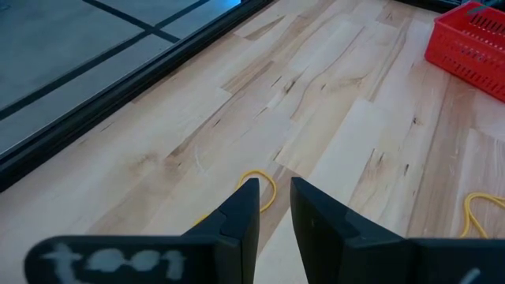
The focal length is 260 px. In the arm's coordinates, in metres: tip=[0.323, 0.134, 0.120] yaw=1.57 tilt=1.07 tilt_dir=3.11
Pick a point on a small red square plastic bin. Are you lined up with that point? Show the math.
Small red square plastic bin: pixel (465, 50)
Where the gripper would land if it went straight down: (258, 272)
Offset right in the image ~ 0.275 m
Offset up in the image ~ 0.260 m
Image right, in the arm's axes = (cos(yaw), sin(yaw)) = (cos(1.57), sin(1.57)) = (0.001, 1.000)
Image up, in the arm's axes = (-sin(yaw), cos(yaw)) = (-1.000, 0.001)
Move = offset right * image right + offset up * image up = 0.275 * (0.001, 1.000) + 0.260 * (-1.000, 0.001) = (-0.260, 0.275) m
Target = tip + move = (0.323, 0.134) + (-0.260, 0.275) = (0.063, 0.409) m
Length of the move = sqrt((-0.260)**2 + 0.275**2) = 0.378 m
Lined up (within 0.02 m)? 0.378 >= 0.02, so no
